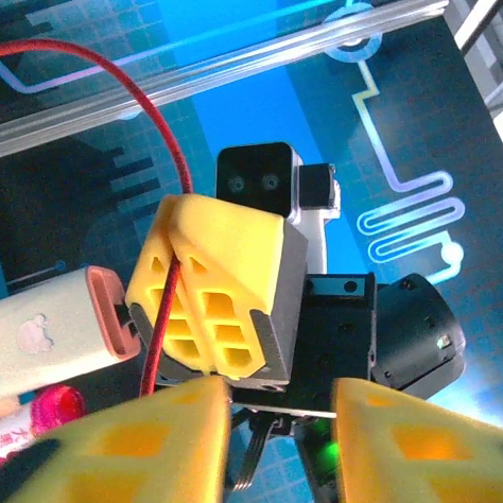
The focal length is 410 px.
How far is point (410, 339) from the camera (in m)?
0.229
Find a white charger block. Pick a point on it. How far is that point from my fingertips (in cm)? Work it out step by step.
Where the fingertips would meet: at (279, 399), depth ~ 9.3 cm
White charger block: at (24, 349), depth ~ 50.6 cm
Ahead = object depth - fingertip depth = 50.6 - 9.3 = 41.3 cm
Right of the fingertips ~ -30.9 cm
Down from the fingertips ~ 9.2 cm
Distance = sqrt(ahead**2 + right**2 + down**2) = sqrt(41.3**2 + (-30.9)**2 + 9.2**2) = 52.4 cm
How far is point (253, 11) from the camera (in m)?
0.687
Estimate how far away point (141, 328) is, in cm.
13.9
